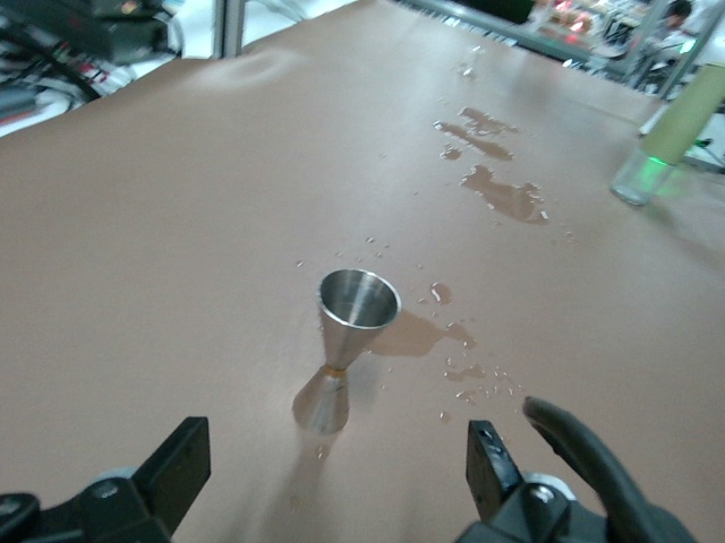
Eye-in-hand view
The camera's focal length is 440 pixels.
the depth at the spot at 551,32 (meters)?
Somewhere near 2.322 meters.
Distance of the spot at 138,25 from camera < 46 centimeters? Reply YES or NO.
NO
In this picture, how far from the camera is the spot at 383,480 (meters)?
Its depth is about 0.297 meters.
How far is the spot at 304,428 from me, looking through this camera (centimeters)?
It's roughly 31.1 centimeters from the lens.
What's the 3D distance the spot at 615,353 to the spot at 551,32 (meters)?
Just about 2.430 meters.
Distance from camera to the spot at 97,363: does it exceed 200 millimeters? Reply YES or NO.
YES
